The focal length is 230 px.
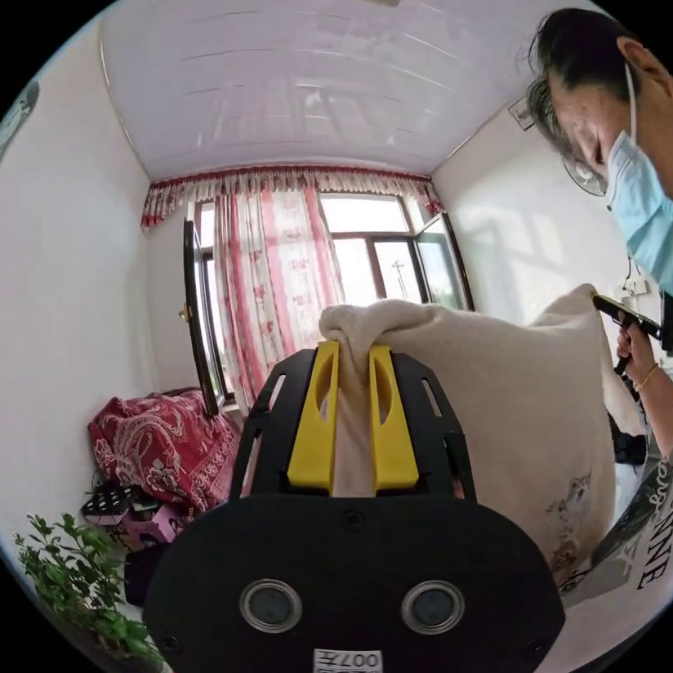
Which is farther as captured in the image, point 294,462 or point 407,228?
point 407,228

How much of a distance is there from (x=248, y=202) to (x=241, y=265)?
2.241 ft

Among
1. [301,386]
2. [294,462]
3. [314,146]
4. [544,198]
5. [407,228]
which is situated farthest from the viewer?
[407,228]

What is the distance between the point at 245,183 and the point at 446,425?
8.712 feet

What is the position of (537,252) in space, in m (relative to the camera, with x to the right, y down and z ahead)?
(1.827, -0.797, 1.507)

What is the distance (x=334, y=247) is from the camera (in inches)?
85.82

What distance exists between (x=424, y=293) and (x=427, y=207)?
44.73 inches

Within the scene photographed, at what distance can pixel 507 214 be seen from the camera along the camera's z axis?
66.45 inches

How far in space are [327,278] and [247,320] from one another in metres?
0.83

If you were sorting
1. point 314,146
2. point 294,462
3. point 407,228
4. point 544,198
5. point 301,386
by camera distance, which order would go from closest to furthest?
point 294,462, point 301,386, point 544,198, point 314,146, point 407,228

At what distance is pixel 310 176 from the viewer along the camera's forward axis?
85.32 inches

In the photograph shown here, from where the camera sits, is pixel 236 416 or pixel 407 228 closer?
pixel 236 416

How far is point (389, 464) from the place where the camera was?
2.46 inches

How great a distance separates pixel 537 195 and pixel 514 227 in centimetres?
41.4

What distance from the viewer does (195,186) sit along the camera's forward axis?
5.911 ft

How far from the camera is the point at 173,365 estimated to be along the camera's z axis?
64.74 inches

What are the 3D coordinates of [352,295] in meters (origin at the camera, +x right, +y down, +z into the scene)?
(0.161, -0.429, 2.340)

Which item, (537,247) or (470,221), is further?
(470,221)

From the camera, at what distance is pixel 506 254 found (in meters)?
1.82

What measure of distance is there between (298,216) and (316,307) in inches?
37.61

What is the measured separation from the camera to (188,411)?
1.21 metres

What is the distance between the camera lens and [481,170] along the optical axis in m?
1.79

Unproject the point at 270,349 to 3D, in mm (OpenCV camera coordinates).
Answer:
(-551, 108, 1879)
